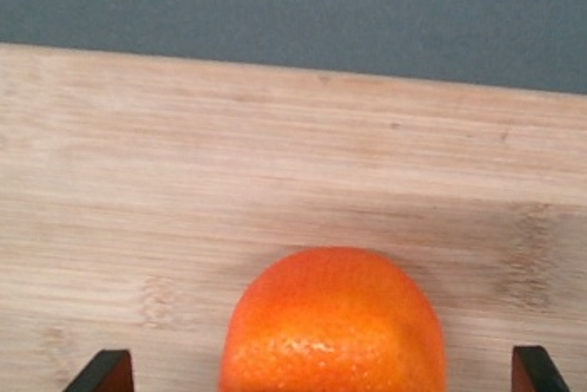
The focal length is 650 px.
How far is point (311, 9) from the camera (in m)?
0.217
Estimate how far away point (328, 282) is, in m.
0.185
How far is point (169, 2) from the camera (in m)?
0.218
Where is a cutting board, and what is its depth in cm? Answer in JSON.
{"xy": [39, 208], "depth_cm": 21.9}
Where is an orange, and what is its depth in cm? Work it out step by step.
Position in the image: (333, 367)
Edge pixels: (221, 376), (445, 376)
Span in pixels = 445 - 221 = 224 px
Actual span: about 6.1 cm
Depth = focal length * actual span / span in pixels = 650 * 6.1 / 224 = 17.7 cm
